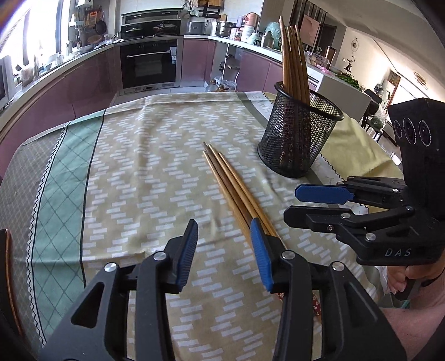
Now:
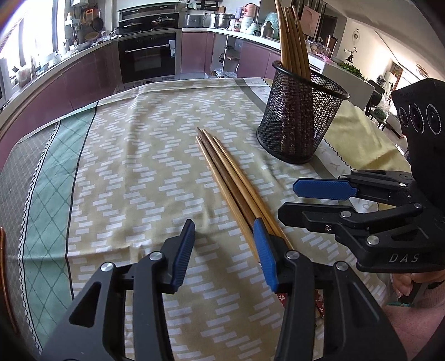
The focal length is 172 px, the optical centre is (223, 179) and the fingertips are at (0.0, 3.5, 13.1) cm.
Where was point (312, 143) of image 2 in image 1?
[308, 159]
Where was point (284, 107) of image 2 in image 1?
[284, 125]
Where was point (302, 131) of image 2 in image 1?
[300, 148]
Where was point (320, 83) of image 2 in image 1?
[318, 105]
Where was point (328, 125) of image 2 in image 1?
[325, 141]
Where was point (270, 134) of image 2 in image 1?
[270, 150]
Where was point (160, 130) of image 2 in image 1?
[169, 143]
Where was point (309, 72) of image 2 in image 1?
[308, 95]
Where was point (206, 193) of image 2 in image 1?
[214, 205]
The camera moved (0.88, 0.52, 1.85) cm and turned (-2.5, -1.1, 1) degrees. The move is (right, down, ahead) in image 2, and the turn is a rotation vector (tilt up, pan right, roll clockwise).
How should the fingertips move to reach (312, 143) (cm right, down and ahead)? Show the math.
Same point in image 1: (308, 159)
Lens distortion: too large to triangulate
Depth by eye: about 17.2 cm
Right of the camera: about 10.0 cm
Down from the camera: about -4.1 cm
Offset = (right, down, depth) - fingertips = (10.0, -4.1, 17.2) - (0.0, 3.5, 13.1) = (10.0, -7.6, 4.1) cm
Between the fingers? no
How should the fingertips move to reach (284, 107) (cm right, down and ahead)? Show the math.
Same point in image 1: (284, 125)
Lens distortion: too large to triangulate
Depth by eye: about 15.2 cm
Right of the camera: about 6.0 cm
Down from the camera: about -7.2 cm
Offset = (right, down, depth) - fingertips = (6.0, -7.2, 15.2) - (0.0, 3.5, 13.1) = (6.0, -10.7, 2.1) cm
Between the fingers? no
